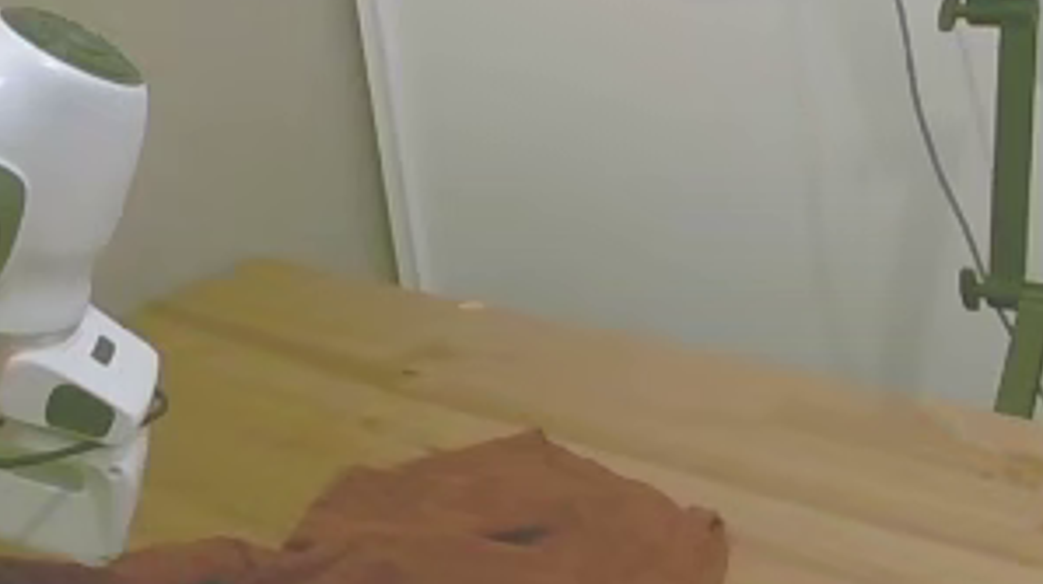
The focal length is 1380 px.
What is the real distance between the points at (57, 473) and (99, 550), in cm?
4.5
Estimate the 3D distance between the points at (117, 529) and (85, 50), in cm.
24.1
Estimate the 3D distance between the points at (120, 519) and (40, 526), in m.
0.040
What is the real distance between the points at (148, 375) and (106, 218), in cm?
9.8
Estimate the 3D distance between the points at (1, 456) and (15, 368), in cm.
6.7
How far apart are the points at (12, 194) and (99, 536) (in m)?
0.203
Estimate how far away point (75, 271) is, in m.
0.627
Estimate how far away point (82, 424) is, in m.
0.639
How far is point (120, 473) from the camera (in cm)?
65.7
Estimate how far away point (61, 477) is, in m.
0.667
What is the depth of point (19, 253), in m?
0.599
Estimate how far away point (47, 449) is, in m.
0.662
